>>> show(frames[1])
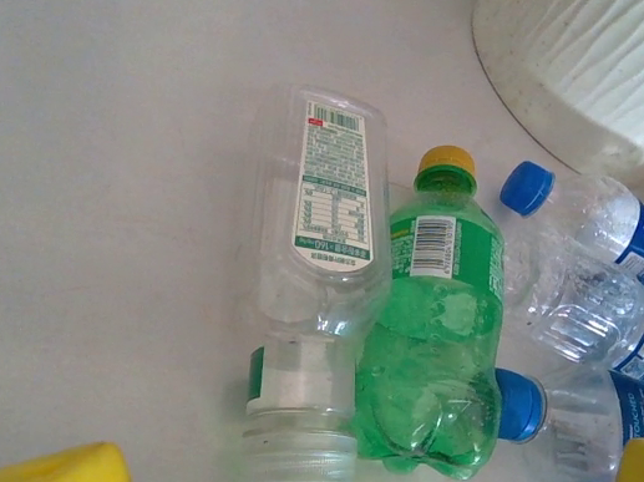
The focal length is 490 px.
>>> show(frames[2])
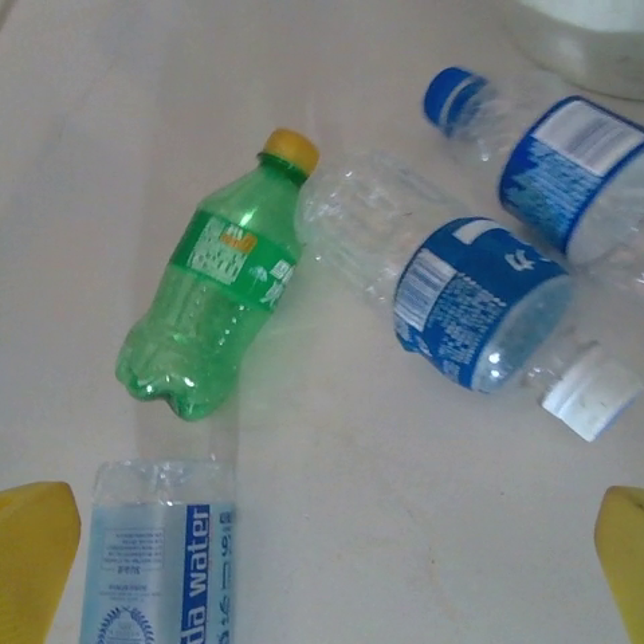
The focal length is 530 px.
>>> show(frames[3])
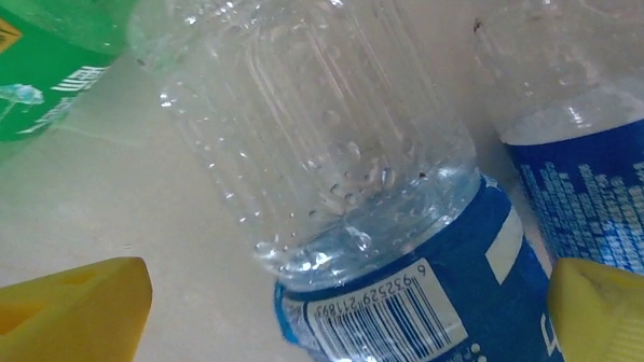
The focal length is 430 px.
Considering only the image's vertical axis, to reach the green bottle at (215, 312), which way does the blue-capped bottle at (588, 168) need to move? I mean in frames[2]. down
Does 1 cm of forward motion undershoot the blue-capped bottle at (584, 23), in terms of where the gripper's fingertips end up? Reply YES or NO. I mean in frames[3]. YES
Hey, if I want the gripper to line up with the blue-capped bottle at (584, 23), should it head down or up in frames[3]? up
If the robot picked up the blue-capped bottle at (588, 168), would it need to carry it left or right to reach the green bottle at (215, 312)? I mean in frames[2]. left
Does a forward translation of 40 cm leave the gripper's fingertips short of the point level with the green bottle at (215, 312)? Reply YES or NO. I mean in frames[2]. NO
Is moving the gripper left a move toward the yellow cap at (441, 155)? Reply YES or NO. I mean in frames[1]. NO
